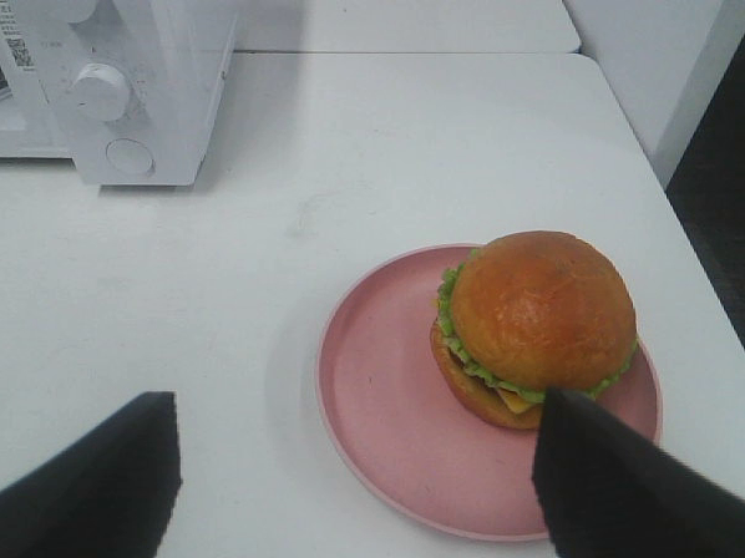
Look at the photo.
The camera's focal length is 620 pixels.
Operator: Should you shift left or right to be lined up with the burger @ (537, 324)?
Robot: Right
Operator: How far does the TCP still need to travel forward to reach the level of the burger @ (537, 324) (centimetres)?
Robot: 19.5 centimetres
